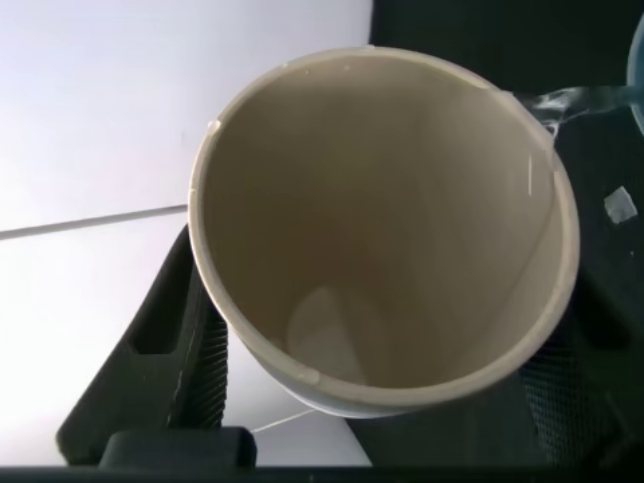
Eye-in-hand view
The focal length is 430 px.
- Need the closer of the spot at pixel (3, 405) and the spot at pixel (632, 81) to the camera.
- The spot at pixel (632, 81).
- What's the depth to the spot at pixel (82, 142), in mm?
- Approx. 365 millimeters.
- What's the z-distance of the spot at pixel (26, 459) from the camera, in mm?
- Approx. 499 millimeters.
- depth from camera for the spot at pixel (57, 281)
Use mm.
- Approx. 413 millimeters.
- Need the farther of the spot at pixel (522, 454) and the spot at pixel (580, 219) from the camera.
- The spot at pixel (522, 454).
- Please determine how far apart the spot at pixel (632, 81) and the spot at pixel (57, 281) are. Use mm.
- Approx. 457 millimeters.
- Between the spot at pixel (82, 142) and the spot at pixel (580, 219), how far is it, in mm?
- Approx. 381 millimeters.
